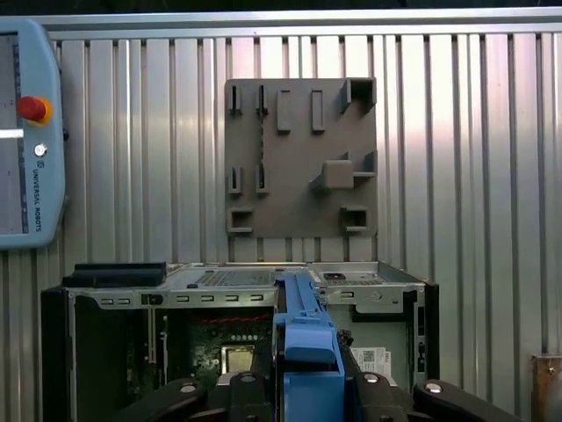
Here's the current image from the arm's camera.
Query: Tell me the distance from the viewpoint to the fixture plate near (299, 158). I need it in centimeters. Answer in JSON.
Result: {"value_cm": 47.2}
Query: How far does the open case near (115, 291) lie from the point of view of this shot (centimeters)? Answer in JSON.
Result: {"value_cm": 31.0}
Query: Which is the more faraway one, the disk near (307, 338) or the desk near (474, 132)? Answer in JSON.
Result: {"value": "desk"}
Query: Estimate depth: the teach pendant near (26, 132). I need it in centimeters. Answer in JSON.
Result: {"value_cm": 43.8}
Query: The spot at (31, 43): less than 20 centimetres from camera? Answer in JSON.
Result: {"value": false}
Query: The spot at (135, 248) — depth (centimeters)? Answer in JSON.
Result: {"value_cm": 48.0}
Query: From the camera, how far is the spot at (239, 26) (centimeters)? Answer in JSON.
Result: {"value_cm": 48.4}
